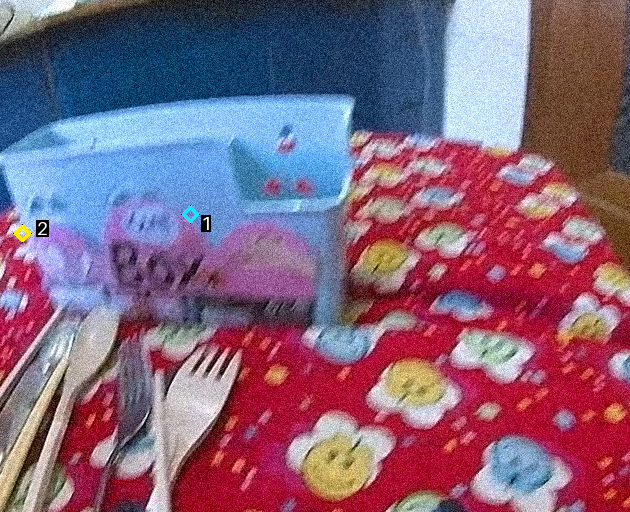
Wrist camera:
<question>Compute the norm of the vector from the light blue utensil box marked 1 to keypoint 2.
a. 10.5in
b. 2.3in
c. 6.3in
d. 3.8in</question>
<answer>a</answer>
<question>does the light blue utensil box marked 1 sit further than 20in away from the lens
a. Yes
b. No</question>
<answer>b</answer>
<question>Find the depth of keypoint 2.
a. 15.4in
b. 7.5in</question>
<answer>a</answer>
